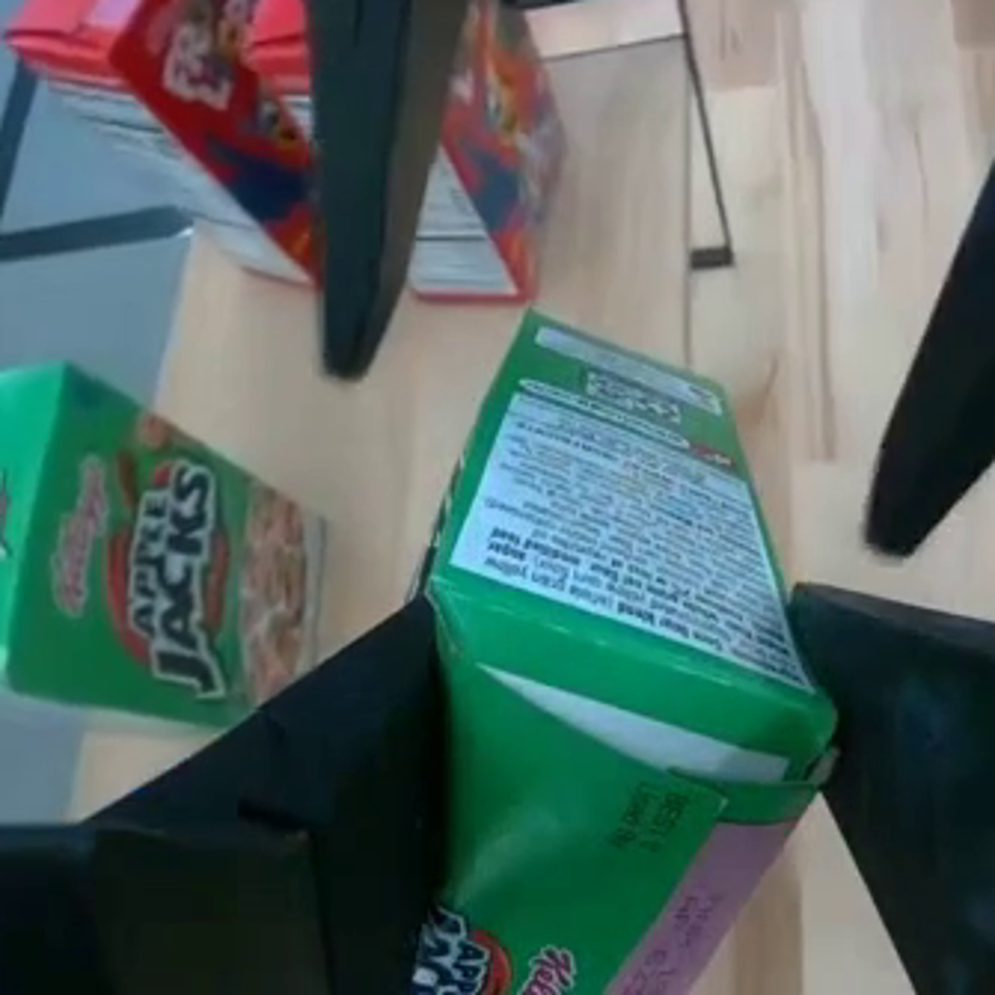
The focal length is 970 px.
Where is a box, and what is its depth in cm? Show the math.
Pixel: (90, 580)
Endpoints: (74, 705), (107, 386)
Size in pixels = √((107 - 74)² + (705 - 386)²) = 321 px
Physical size ≈ 7.4 cm
Distance from the camera = focal length · physical size / size in pixels = 970 · 7.4 / 321 = 22.4 cm
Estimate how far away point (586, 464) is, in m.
0.117
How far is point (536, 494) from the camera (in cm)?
10.7
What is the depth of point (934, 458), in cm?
12.6
